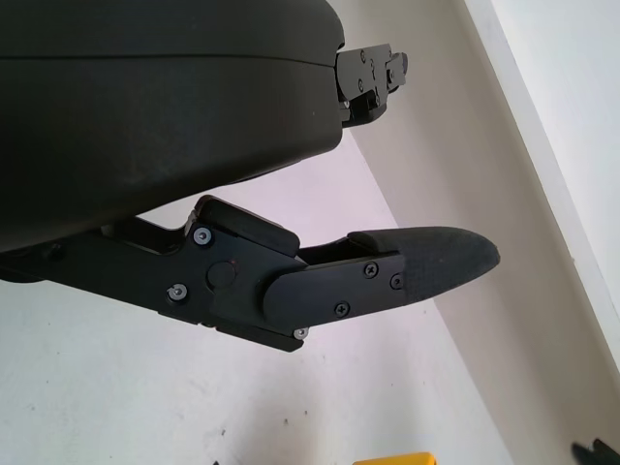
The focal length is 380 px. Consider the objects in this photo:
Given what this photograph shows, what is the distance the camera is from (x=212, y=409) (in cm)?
20.5

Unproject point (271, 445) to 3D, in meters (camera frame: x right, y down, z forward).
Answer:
(-0.023, 0.134, 0.235)

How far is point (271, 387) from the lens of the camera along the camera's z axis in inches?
9.99

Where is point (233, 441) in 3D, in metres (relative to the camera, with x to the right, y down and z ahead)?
(-0.042, 0.118, 0.210)

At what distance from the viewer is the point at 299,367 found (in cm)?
28.8

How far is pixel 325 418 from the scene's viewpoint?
11.56 inches

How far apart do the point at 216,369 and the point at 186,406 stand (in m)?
0.030

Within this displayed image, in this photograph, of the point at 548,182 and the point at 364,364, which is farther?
the point at 548,182

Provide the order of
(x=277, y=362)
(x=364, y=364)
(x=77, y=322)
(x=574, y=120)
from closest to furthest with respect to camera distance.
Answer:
(x=77, y=322) → (x=277, y=362) → (x=364, y=364) → (x=574, y=120)

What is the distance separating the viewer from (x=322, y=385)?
30.6 centimetres

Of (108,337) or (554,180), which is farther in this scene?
(554,180)

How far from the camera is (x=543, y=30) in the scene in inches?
19.99

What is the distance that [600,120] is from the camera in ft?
1.728

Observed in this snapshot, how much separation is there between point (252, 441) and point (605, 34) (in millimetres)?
633

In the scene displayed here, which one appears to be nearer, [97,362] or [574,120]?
[97,362]

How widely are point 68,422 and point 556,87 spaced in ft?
2.105

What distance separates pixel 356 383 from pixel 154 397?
0.220m

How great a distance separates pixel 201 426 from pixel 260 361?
6.4cm

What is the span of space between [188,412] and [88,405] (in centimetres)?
5.4

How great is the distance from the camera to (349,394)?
1.099 ft

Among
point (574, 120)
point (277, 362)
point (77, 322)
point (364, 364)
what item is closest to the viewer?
point (77, 322)

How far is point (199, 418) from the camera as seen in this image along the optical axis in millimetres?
195

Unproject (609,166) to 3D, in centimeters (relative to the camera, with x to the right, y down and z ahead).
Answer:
(43.2, -9.1, 54.1)
